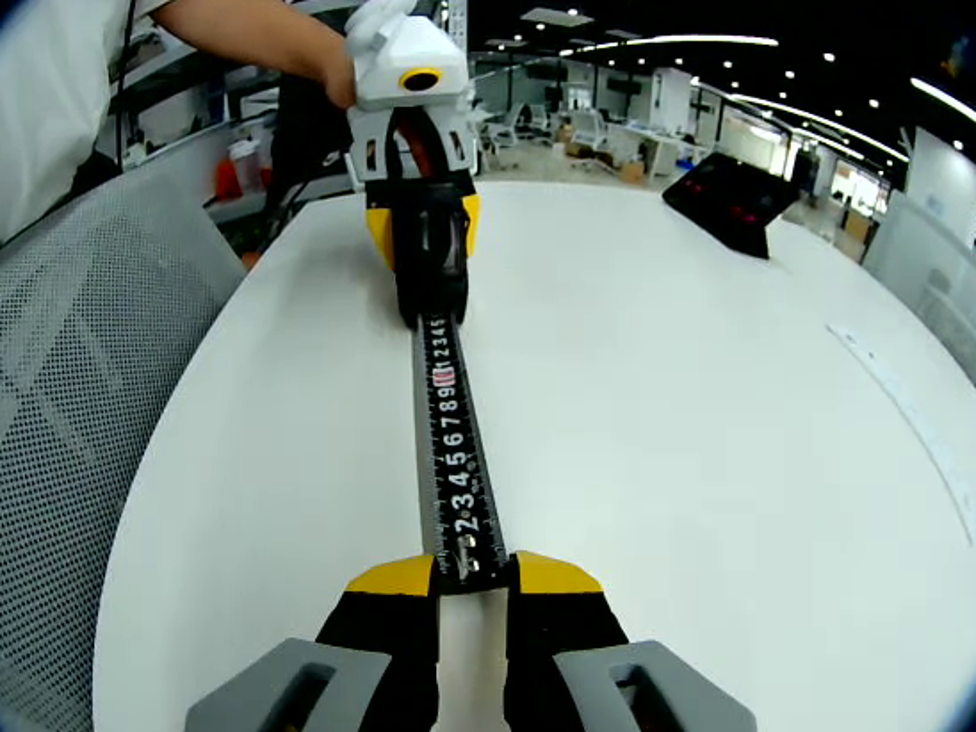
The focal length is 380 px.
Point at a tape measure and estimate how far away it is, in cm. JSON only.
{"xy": [467, 547], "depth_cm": 11.6}
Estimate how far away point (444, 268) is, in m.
0.223
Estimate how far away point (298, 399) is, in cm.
19.3
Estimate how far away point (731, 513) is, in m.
0.135
